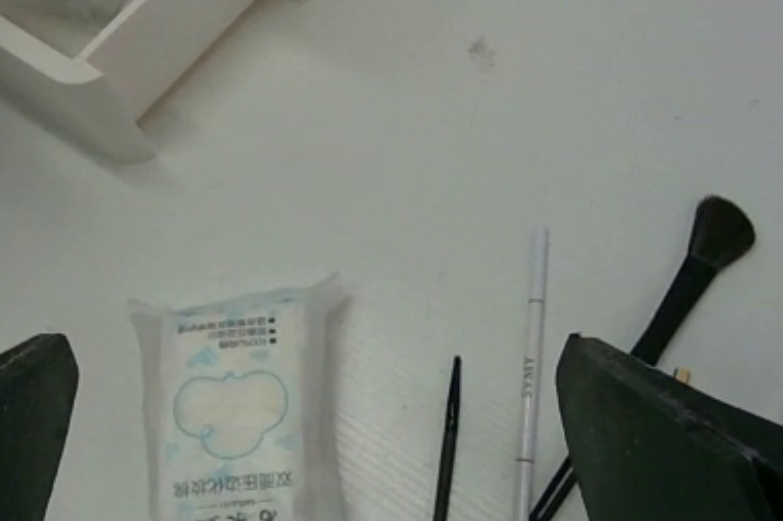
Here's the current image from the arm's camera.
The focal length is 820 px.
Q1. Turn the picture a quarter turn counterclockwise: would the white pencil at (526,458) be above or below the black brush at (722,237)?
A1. below

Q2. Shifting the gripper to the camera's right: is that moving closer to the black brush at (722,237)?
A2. yes

